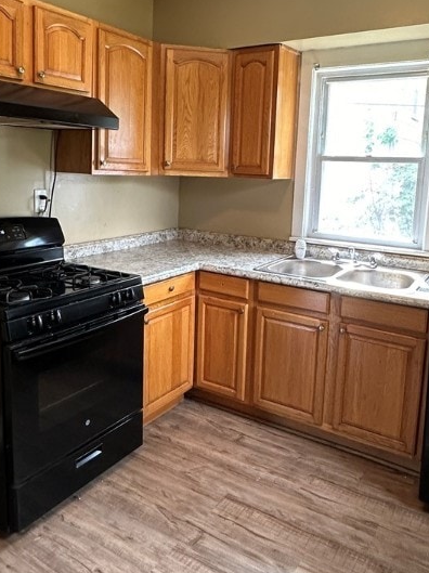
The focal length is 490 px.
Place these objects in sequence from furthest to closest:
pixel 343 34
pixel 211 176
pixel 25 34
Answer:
pixel 211 176
pixel 343 34
pixel 25 34

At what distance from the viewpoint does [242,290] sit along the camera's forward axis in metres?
2.84

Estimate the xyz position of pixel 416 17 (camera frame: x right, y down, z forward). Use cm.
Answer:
(104, -138, 237)

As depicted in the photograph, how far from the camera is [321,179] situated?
3171 mm

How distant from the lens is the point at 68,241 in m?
2.88

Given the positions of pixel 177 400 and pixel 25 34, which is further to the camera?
pixel 177 400

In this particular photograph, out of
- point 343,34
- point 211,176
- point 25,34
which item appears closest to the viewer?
point 25,34

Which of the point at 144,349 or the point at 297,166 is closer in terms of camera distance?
the point at 144,349

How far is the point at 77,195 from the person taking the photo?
9.43 ft

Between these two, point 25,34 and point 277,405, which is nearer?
point 25,34

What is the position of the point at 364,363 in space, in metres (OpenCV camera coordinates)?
(0.76, 0.38, 2.53)

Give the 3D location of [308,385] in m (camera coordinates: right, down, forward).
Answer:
(0.51, 0.53, 2.74)

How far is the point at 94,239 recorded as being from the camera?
9.99ft

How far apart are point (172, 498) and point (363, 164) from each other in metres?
2.18

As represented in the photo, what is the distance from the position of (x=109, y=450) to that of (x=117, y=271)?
877 millimetres

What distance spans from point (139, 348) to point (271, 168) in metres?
1.34

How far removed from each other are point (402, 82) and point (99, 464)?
104 inches

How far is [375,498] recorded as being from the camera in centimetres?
239

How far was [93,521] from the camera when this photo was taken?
217cm

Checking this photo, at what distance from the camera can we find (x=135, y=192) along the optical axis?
3297 millimetres

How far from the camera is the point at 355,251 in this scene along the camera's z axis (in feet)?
9.94

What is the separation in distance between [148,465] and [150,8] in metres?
2.89

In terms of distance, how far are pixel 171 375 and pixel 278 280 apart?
0.86 meters
